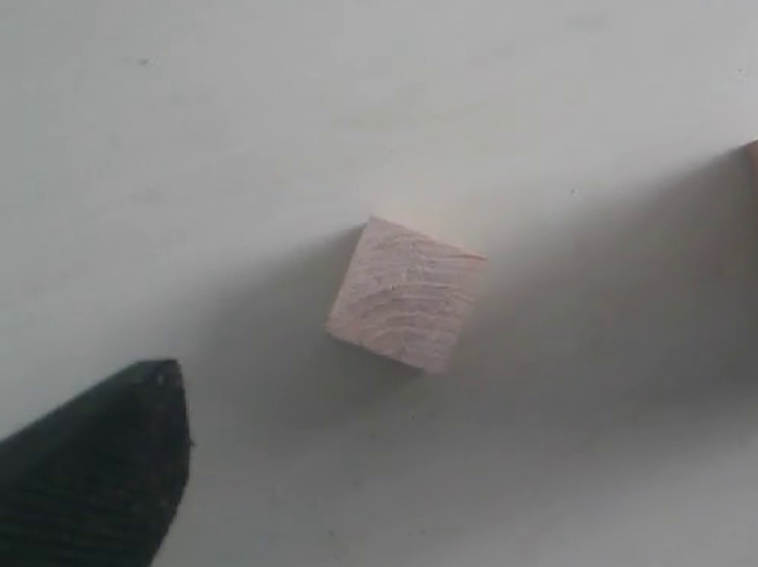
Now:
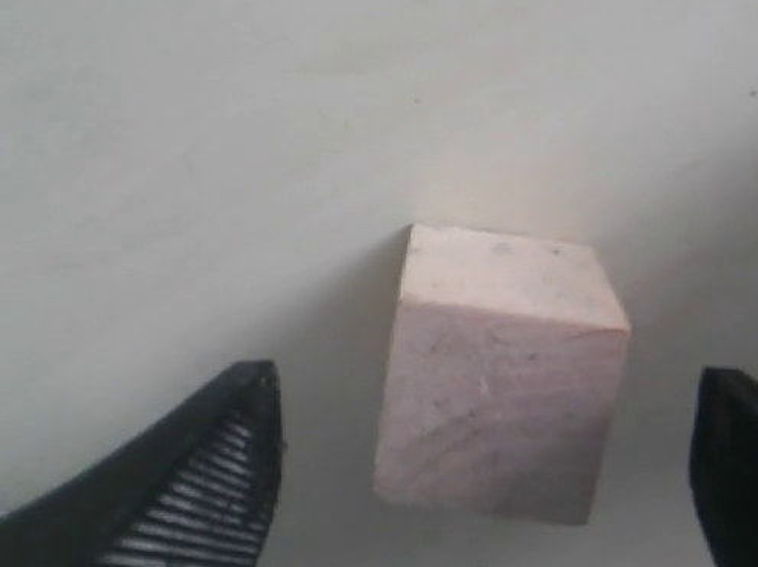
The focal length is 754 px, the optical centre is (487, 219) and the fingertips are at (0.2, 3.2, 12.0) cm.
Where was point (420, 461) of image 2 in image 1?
[359, 313]
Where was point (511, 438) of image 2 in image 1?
[412, 309]
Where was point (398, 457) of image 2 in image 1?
[347, 308]
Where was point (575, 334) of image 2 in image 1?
[458, 254]
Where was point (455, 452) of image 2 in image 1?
[380, 311]
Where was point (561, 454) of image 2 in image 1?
[438, 325]
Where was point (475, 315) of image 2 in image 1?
[407, 232]
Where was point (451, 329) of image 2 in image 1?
[392, 237]
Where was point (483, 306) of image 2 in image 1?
[412, 229]
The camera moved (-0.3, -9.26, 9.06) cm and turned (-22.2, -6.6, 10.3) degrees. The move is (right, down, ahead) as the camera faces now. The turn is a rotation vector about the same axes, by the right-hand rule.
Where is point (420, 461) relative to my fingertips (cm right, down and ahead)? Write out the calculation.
Same point in image 1: (359, 313)
Lens distortion: small
Without the rotation = (359, 313) rotated by (22.2, 6.6, -10.3) degrees = (438, 32)
Parallax in y = 32 - 461 = -429 px
Pixels from centre = 32 - 219 = -187 px
Depth = (focal length · move down - pixels from centre · move ahead) / parallax = (754 · (-9.26) - (-187) · 9.06) / (-429) = (-6982.04 - (-1694.22)) / (-429) = -5287.82 / (-429) = 12.3 cm
Right of the camera = (x - centre x) · depth / focal length = (420 - 487) · 12.3 / 754 = -1.1 cm
Down from the camera = (y - centre y) · depth / focal length = (461 - 219) · 12.3 / 754 = 3.9 cm
Offset = (right, down, depth) - fingertips = (-1.1, 3.9, 12.3) - (0.2, 3.2, 12.0) = (-1.3, 0.7, 0.3) cm
Would the fingertips close on that exact spot? yes
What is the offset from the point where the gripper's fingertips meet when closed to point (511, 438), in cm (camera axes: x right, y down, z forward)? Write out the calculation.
Same point in image 1: (412, 309)
Lens distortion: small
Without the rotation = (412, 309) rotated by (22.2, 6.6, -10.3) degrees = (490, 17)
Parallax in y = 17 - 438 = -421 px
Pixels from centre = 17 - 219 = -202 px
Depth = (focal length · move down - pixels from centre · move ahead) / parallax = (754 · (-9.26) - (-202) · 9.06) / (-421) = (-6982.04 - (-1830.12)) / (-421) = -5151.92 / (-421) = 12.2 cm
Right of the camera = (x - centre x) · depth / focal length = (511 - 487) · 12.2 / 754 = 0.4 cm
Down from the camera = (y - centre y) · depth / focal length = (438 - 219) · 12.2 / 754 = 3.5 cm
Offset = (right, down, depth) - fingertips = (0.4, 3.5, 12.2) - (0.2, 3.2, 12.0) = (0.2, 0.3, 0.2) cm
Would the fingertips close on that exact spot? yes
